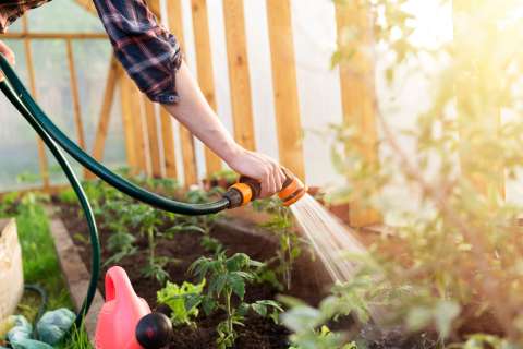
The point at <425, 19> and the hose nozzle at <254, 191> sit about 2 feet from each other.
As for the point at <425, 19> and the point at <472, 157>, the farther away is the point at <425, 19>.
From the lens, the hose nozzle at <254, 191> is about 6 feet away.
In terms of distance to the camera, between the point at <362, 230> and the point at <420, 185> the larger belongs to the point at <362, 230>.
